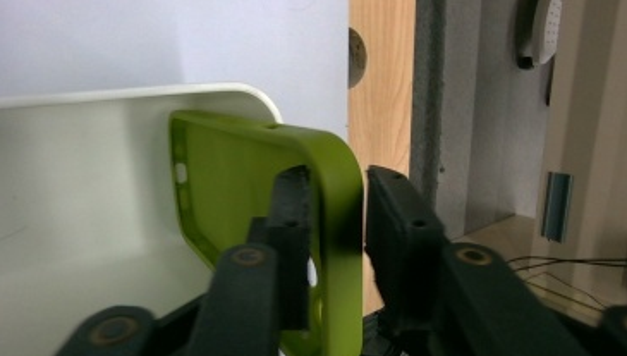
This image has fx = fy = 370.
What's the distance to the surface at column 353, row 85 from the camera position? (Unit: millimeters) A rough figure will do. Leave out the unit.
314

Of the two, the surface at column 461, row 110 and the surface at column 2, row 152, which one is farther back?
surface at column 461, row 110

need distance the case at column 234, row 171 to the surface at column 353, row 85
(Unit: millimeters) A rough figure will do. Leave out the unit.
179

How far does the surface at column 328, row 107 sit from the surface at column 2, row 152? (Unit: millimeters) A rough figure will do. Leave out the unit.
195

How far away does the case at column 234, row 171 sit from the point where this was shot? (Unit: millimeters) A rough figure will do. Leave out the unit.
166

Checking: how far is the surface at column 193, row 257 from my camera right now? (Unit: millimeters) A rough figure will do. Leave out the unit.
220

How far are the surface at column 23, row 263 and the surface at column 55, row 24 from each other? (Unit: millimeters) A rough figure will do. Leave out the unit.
118

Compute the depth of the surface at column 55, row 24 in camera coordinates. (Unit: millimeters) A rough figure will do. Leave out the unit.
173

